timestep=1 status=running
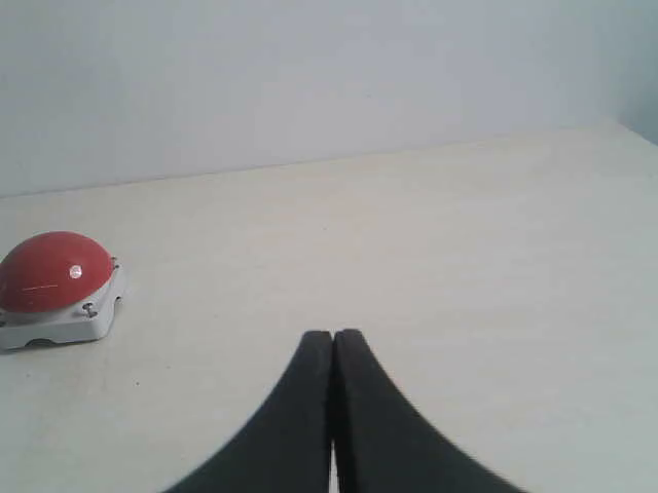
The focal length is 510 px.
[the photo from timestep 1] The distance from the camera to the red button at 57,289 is 40 cm.
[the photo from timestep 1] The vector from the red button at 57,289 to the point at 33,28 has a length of 34 cm.
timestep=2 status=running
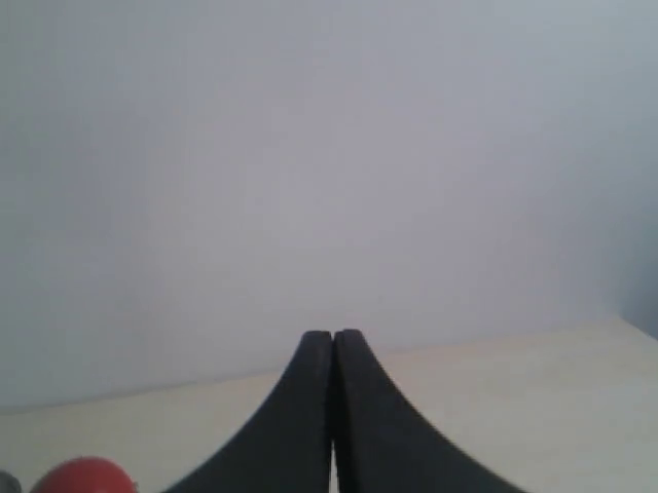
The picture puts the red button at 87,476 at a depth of 43 cm.
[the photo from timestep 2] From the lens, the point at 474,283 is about 69 cm away.
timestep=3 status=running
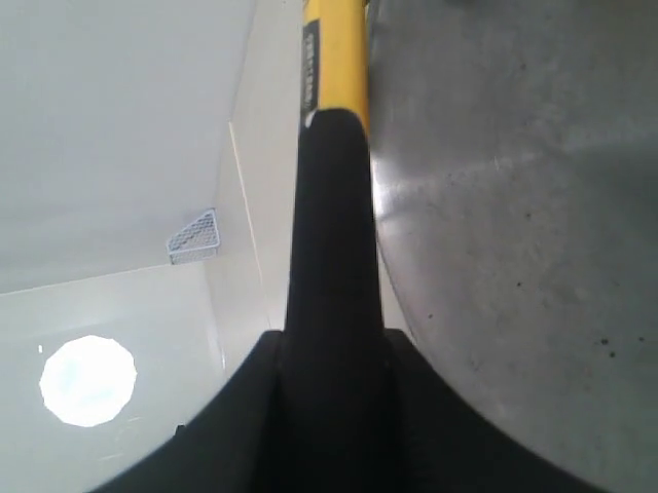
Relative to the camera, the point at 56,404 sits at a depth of 142 cm.
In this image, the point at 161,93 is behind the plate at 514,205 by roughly 42 cm.
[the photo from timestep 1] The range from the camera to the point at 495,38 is 61 cm.
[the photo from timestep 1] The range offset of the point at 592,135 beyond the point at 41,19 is 10 cm.
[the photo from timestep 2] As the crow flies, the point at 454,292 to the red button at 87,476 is 47 cm.
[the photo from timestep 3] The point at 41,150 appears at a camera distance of 65 cm.
